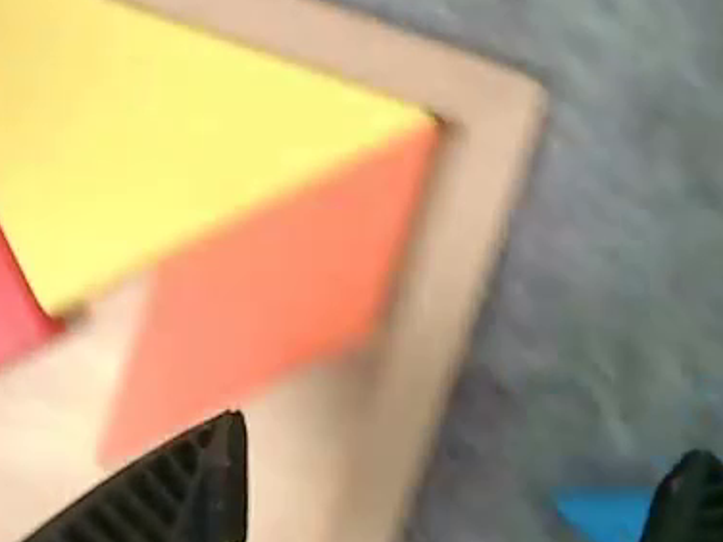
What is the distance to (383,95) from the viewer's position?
0.445 ft

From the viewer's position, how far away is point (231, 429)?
11.5 cm

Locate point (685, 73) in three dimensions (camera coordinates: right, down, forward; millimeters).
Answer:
(52, -32, 145)

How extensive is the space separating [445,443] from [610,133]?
0.057m

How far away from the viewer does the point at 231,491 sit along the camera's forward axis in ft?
0.365

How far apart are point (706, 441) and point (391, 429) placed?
0.170 feet

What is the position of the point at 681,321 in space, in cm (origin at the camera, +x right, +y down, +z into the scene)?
(5.2, 0.8, 14.6)

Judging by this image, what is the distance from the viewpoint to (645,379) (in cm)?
14.6

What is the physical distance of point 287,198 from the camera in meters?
0.136

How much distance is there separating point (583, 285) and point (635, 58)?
1.47 inches

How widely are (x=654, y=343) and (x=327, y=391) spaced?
2.13 inches

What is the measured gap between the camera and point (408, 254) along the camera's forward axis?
5.47 inches

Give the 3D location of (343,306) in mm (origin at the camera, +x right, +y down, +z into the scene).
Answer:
(-3, 6, 136)

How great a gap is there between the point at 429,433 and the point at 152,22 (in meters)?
0.079

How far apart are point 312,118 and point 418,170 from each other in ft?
0.060

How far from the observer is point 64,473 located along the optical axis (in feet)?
0.465

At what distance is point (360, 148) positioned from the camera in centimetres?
13.6

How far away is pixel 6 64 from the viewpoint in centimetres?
13.3
